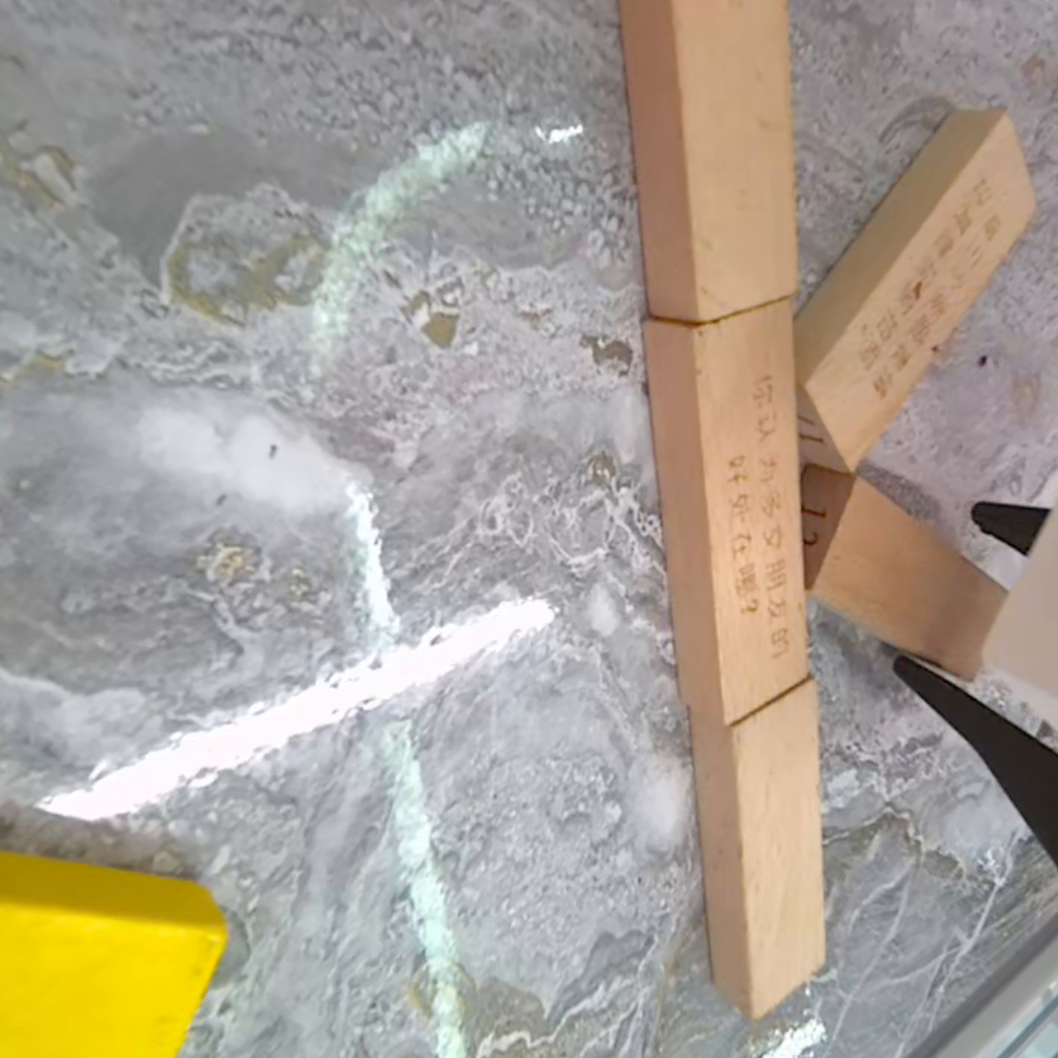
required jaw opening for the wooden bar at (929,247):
28 mm.
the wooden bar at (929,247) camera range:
204 mm.
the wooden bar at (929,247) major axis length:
78 mm.
